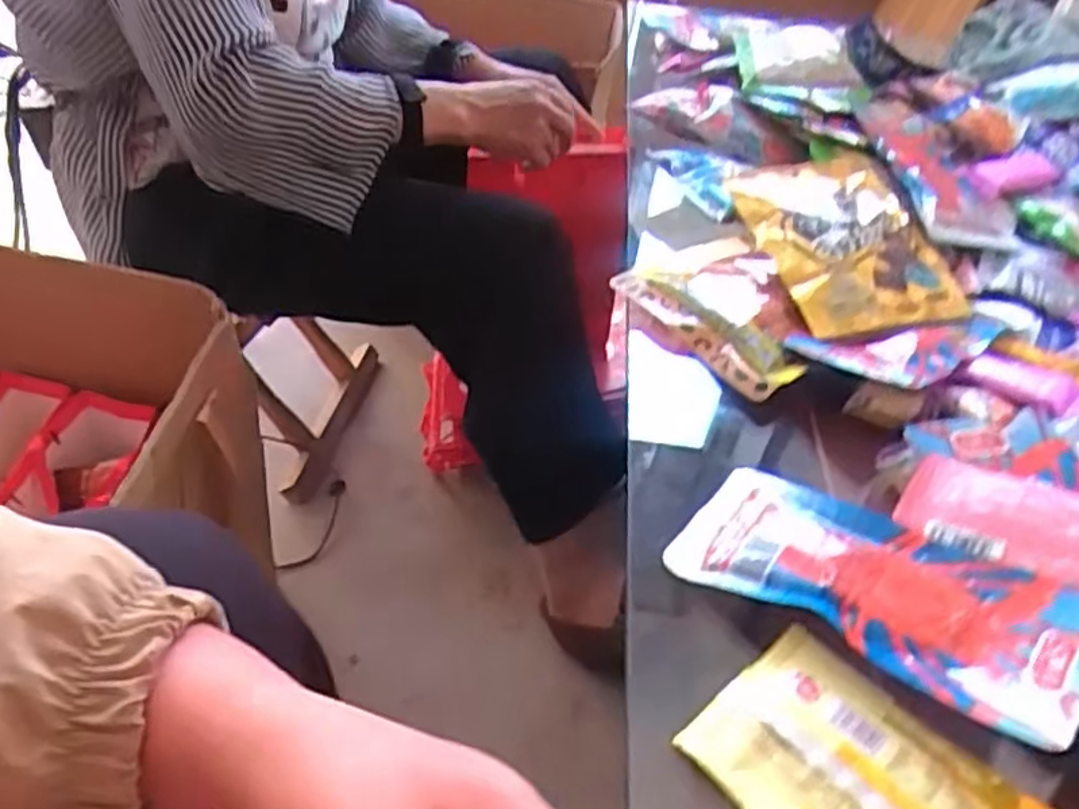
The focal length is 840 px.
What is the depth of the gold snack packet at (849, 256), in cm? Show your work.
Edges: (727, 182), (970, 314)
True span ≈ 22.0 cm
Apparent span = √((970 − 727)² + (314 − 182)²) = 277 px
Distance = focal length × true span ÷ apparent span = 840 × 22.0 ÷ 277 = 66.7 cm
